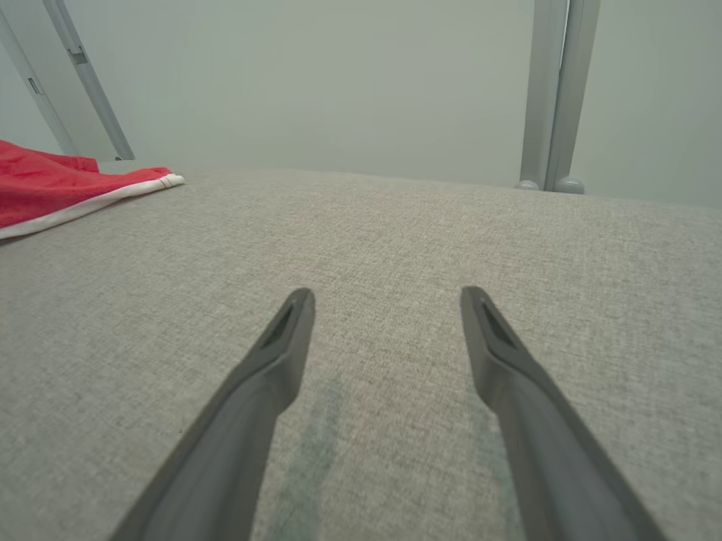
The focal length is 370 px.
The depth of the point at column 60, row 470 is 10.8 centimetres.
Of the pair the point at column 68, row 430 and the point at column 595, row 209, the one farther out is the point at column 595, row 209.
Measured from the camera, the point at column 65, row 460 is 11.1 centimetres away.
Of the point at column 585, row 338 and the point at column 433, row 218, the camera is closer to the point at column 585, row 338.
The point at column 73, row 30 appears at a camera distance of 77.2 centimetres.
